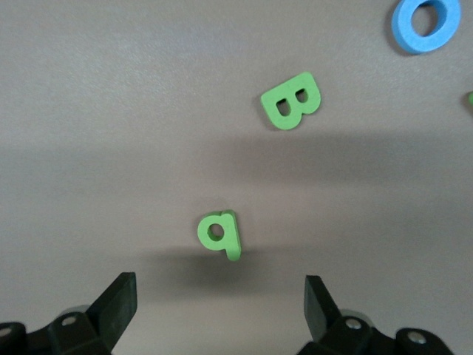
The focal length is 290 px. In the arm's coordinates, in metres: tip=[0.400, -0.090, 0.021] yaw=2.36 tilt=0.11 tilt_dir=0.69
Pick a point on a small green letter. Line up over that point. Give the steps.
Small green letter: at (219, 234)
Where the gripper would land: (223, 265)
Error right in the image ≈ -0.001 m
Error up in the image ≈ 0.021 m
Image right, in the arm's axes = (cos(yaw), sin(yaw)) = (cos(2.36), sin(2.36)) = (-0.710, 0.704)
Image up, in the arm's axes = (-sin(yaw), cos(yaw)) = (-0.704, -0.710)
Move = error right × image right + error up × image up = -0.001 × (-0.710, 0.704) + 0.021 × (-0.704, -0.710) = (-0.014, -0.016) m
Goal = tip + move = (0.400, -0.090) + (-0.014, -0.016) = (0.386, -0.106) m
Length of the move = √((-0.014)² + (-0.016)²) = 0.021 m
Lined up before the move (within 0.02 m)? 0.021 ≥ 0.02, so no
